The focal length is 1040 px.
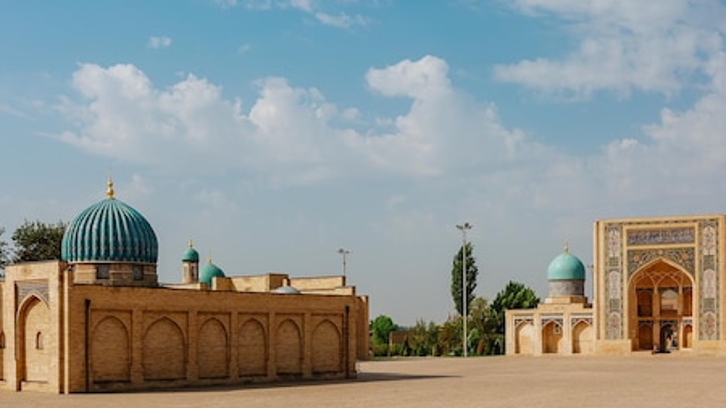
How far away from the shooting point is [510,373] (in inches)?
1502

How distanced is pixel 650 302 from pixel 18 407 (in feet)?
140

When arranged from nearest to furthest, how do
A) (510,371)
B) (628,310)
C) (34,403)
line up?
1. (34,403)
2. (510,371)
3. (628,310)

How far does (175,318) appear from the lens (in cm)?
3023

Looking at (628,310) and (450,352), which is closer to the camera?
(628,310)

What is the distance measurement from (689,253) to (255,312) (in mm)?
29463

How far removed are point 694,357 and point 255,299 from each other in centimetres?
2810

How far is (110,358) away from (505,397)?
10.8m

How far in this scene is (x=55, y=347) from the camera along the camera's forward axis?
2709 centimetres

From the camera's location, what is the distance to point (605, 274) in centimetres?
5614

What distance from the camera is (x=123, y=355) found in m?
28.6

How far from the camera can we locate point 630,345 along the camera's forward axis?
55.1 meters

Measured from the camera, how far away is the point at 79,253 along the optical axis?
109 ft

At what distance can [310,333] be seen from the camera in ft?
117

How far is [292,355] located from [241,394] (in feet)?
26.4

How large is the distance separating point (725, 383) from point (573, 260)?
33.8 m

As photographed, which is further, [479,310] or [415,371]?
[479,310]

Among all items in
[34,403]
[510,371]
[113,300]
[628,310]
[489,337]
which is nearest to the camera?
[34,403]

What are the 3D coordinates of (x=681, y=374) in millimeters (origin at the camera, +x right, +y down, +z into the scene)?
(10824, 5810, 35124)

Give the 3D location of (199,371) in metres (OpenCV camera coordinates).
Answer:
(-4.89, 5.02, 31.00)

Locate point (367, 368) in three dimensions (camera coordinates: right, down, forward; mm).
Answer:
(174, 7067, 44484)

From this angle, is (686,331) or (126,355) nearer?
(126,355)

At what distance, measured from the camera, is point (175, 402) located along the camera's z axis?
23.9 metres
